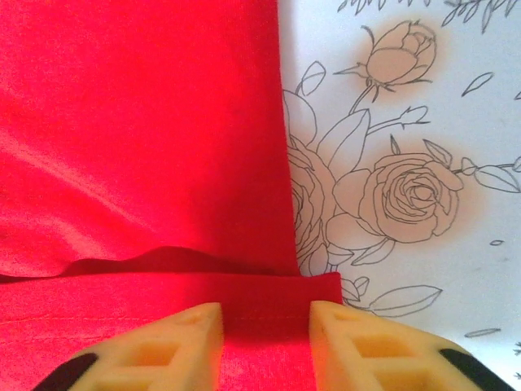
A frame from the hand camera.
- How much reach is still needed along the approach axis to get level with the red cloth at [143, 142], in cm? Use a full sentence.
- The gripper's remaining advance to be level with the red cloth at [143, 142] is 3 cm.
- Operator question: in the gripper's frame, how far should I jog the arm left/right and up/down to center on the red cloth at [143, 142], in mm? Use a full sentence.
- To line the gripper up with the red cloth at [143, 142] in its own frame, it should move 38 mm to the left and 45 mm up.
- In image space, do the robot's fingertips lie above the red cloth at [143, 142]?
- No.
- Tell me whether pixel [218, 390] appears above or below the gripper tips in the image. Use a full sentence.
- In the image, pixel [218, 390] is below the gripper tips.
